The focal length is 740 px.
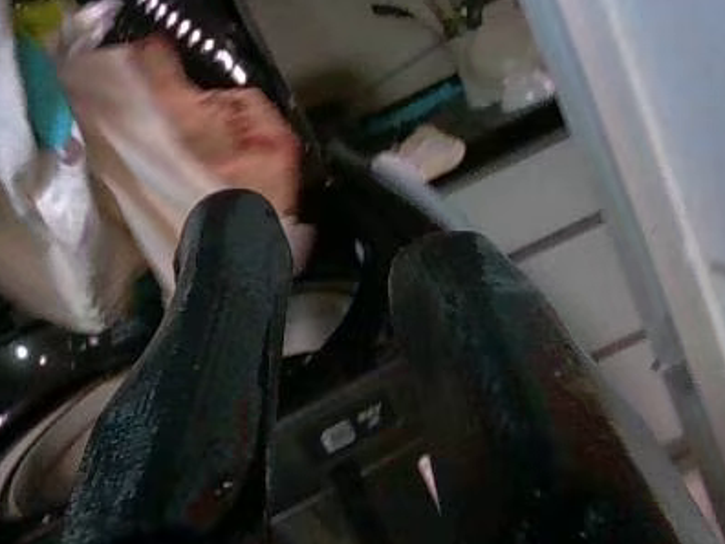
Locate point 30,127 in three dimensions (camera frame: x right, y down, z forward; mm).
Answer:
(-214, -93, 452)

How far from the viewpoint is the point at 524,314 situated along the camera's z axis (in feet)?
0.251

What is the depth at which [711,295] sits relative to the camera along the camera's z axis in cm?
34.6

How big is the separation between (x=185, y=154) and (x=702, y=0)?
35.2cm

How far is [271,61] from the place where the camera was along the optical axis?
0.722 meters

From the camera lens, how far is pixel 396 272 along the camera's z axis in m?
0.103

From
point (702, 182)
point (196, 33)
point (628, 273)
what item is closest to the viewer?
point (702, 182)

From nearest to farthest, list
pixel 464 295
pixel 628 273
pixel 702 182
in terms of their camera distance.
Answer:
1. pixel 464 295
2. pixel 702 182
3. pixel 628 273

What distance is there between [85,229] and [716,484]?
41.4 centimetres

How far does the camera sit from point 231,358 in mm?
68

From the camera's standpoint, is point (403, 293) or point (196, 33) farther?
point (196, 33)

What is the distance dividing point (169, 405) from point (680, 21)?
0.260 meters

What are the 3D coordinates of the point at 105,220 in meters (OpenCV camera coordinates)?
(-0.189, -0.037, 0.526)

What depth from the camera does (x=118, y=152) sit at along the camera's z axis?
1.650 feet

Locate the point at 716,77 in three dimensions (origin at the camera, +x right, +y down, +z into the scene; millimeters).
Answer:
(122, -68, 265)

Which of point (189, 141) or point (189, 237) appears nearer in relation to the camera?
point (189, 237)

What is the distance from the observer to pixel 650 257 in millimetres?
363

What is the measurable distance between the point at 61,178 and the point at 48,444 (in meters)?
0.371

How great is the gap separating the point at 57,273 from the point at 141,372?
19.71 inches

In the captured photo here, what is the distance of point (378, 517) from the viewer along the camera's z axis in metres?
0.457

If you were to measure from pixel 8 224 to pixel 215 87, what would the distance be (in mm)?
269

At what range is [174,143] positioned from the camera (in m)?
0.507

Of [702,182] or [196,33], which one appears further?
[196,33]
